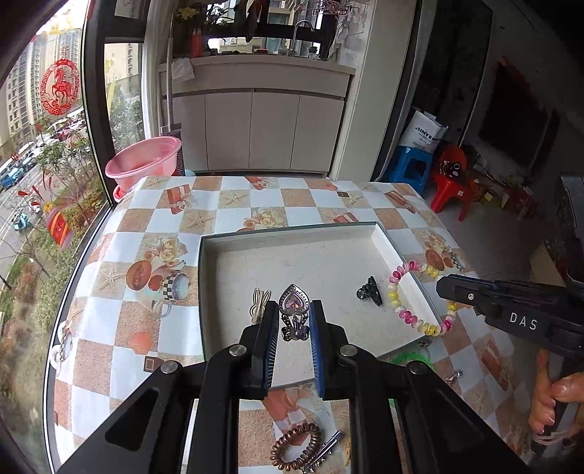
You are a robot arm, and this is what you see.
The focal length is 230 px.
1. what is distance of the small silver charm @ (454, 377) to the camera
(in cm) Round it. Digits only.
22
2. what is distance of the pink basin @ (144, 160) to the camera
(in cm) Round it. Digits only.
91
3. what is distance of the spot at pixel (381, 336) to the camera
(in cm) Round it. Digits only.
26
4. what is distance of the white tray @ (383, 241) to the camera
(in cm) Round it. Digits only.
36
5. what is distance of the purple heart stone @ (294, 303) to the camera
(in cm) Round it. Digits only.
13
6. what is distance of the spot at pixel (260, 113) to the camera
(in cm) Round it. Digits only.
118
